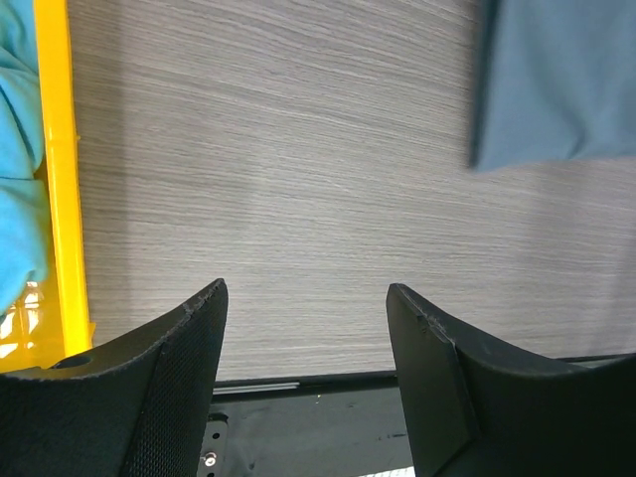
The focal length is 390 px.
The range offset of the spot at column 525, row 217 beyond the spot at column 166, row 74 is 15.9 cm.
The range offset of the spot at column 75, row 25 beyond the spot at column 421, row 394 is 12.3 cm.
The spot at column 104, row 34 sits 23.4 cm from the camera.
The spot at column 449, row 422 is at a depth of 8.4 cm.
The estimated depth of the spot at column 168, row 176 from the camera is 26.7 cm.
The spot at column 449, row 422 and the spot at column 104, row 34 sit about 27.3 cm from each other.
